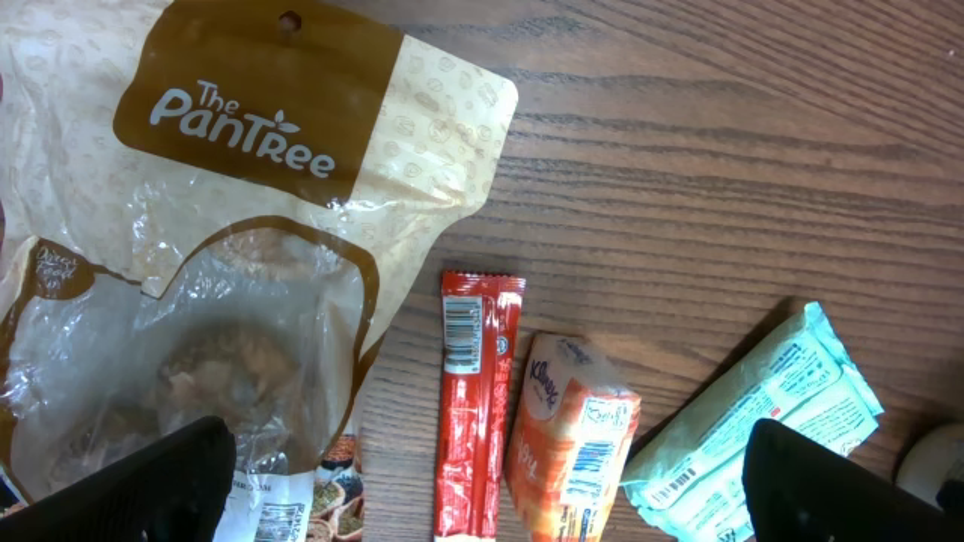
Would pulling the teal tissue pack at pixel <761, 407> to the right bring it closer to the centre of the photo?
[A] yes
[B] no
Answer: B
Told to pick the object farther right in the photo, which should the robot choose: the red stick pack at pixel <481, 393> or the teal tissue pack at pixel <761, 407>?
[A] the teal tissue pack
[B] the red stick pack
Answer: A
